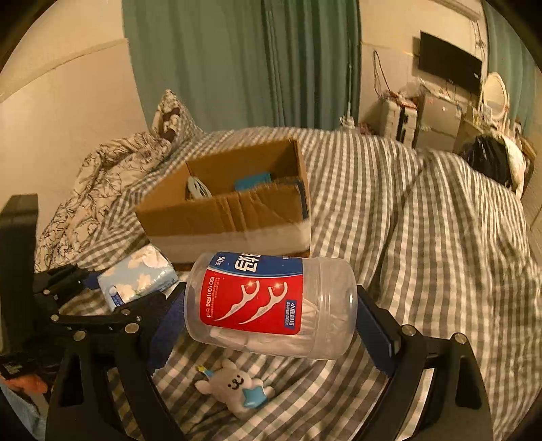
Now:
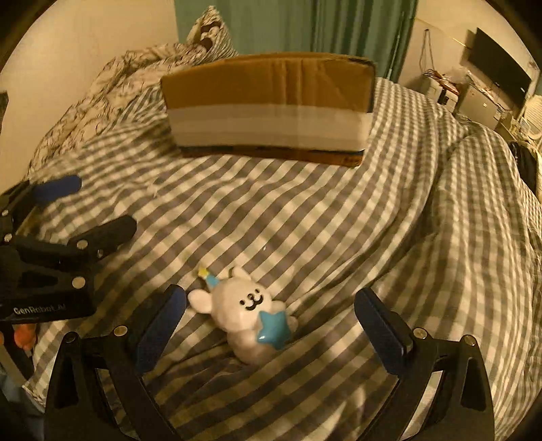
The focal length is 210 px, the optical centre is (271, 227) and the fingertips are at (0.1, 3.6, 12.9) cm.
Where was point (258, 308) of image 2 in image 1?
[241, 387]
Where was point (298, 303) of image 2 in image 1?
[274, 375]
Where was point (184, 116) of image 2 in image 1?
[158, 242]
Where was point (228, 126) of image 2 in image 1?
[194, 249]
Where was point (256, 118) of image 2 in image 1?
[215, 243]
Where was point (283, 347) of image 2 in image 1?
[261, 406]
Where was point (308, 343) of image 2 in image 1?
[276, 403]
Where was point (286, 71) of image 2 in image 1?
[229, 206]
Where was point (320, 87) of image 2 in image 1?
[259, 213]
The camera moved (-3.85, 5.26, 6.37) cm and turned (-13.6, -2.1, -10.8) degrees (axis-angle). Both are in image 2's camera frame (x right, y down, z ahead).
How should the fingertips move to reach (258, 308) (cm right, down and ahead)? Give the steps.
In image 1: (241, 387)
Lens distortion: too large to triangulate
Depth by eye: about 12.5 cm
Right of the camera: about -0.8 cm
Down from the camera: about 5.1 cm
From the fingertips = (right, down, depth) - fingertips = (-0.8, 5.1, 12.5) - (0.1, 3.6, 12.9) = (-0.9, 1.5, -0.4) cm
If I closed now, would that point be between the fingertips? maybe
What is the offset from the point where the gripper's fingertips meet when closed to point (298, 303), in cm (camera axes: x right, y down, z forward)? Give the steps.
In image 1: (274, 375)
Lens distortion: too large to triangulate
Depth by eye: about 15.7 cm
Right of the camera: about 2.1 cm
Down from the camera: about 6.0 cm
From the fingertips = (right, down, depth) - fingertips = (2.1, 6.0, 15.7) - (0.1, 3.6, 12.9) = (2.0, 2.4, 2.8) cm
If I closed now, would that point be between the fingertips? no
